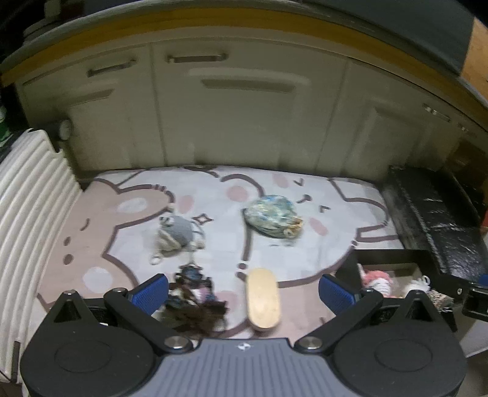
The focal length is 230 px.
What width must the gripper clear to close on the wooden oval block? Use cm. Digits only.
4.6
Camera-to-grey crochet frog range? Use cm. Digits only.
34.4
